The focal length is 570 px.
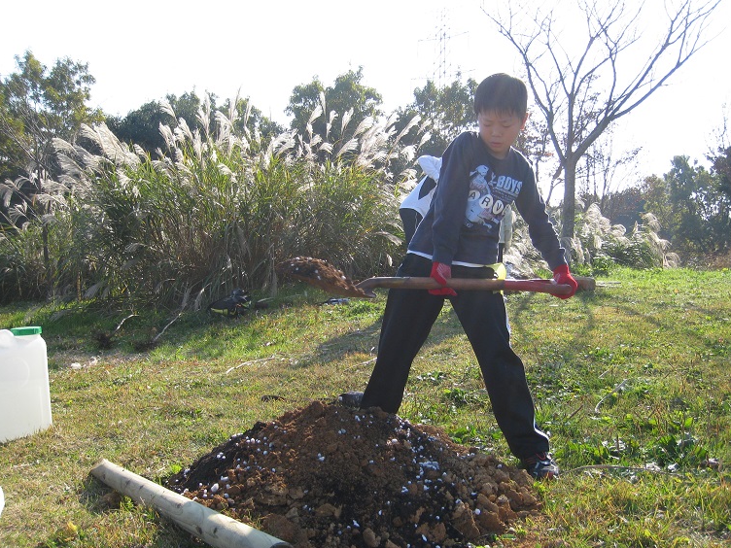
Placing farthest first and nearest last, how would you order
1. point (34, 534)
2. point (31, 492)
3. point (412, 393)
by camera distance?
point (412, 393), point (31, 492), point (34, 534)

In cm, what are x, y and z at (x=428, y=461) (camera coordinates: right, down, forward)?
(27, 81, 248)

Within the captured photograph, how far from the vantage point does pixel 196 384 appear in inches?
181

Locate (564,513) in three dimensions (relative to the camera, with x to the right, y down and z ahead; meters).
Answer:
(0.75, 0.90, 2.15)

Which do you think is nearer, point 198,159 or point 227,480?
point 227,480

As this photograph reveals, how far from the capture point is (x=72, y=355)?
6024 millimetres

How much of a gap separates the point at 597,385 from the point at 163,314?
530cm

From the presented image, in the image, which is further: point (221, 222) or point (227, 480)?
point (221, 222)

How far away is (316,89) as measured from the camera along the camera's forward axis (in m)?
23.8

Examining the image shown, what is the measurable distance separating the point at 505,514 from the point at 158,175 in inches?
272

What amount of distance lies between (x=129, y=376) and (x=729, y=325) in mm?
5716

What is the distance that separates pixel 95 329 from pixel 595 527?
637 centimetres

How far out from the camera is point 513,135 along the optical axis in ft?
8.67

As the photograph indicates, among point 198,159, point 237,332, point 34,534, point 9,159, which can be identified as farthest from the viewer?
point 9,159

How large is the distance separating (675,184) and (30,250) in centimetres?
3458

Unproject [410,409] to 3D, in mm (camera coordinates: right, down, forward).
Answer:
(282, 843, 3553)

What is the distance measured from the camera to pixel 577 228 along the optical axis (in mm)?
13665

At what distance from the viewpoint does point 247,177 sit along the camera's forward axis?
7.78 meters

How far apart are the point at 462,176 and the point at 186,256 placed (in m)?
5.72

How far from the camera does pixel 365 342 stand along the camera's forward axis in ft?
18.3

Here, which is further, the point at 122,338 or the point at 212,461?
the point at 122,338

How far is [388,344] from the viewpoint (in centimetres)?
283

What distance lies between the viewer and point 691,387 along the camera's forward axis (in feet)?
11.8
